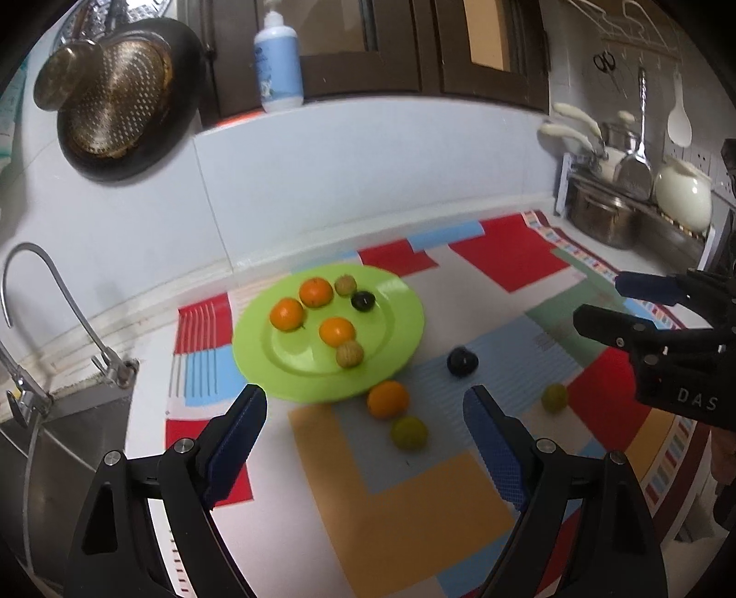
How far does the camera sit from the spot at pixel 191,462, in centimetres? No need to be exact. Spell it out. six centimetres
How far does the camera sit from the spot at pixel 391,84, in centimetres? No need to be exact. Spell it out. thirty-five centimetres
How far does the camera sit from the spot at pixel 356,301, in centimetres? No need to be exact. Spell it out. thirty-two centimetres
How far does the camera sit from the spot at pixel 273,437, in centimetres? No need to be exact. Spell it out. twenty-two centimetres
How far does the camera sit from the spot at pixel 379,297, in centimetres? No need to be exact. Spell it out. thirty-four centimetres
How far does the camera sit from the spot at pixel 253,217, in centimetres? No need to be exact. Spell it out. thirty-five centimetres
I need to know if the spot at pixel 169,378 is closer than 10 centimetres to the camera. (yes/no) no
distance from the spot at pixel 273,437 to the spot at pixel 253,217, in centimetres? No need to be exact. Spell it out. twenty-eight centimetres
